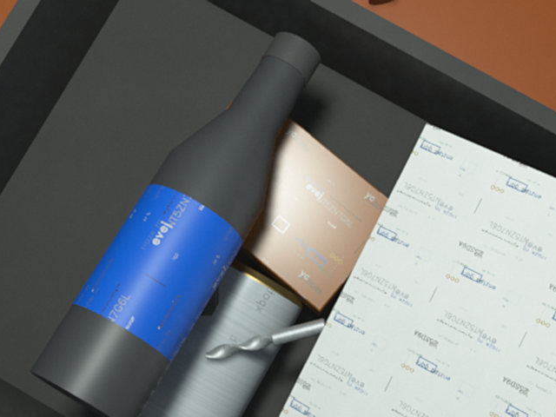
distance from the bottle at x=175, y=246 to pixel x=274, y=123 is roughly 3.7 inches
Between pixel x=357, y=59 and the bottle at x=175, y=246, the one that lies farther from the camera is pixel x=357, y=59.
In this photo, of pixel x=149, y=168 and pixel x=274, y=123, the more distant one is pixel x=149, y=168.
